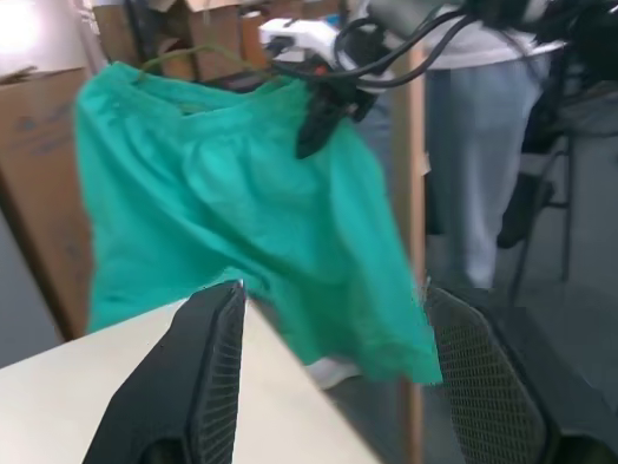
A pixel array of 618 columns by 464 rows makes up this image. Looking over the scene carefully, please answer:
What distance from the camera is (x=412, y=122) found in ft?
1.945

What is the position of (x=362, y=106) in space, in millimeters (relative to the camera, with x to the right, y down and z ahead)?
(50, -118, 446)

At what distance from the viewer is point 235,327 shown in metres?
0.089

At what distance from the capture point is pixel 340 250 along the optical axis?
516mm

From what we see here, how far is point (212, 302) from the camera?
0.086 metres

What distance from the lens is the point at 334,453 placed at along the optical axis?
0.925 feet

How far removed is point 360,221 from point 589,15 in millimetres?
257

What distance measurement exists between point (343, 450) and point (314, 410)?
1.51 inches

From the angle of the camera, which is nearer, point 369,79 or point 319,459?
point 319,459

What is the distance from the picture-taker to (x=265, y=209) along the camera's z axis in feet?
1.732

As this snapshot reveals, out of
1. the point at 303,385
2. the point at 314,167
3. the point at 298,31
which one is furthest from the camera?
the point at 314,167

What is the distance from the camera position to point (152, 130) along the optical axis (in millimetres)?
514

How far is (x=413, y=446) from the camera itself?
0.913 meters

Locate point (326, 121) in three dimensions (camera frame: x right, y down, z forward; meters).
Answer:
(0.016, -0.107, 0.457)

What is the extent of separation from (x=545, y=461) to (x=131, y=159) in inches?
20.43

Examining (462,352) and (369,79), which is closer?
(462,352)

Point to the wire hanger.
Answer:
[204, 47]

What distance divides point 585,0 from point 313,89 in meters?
0.224
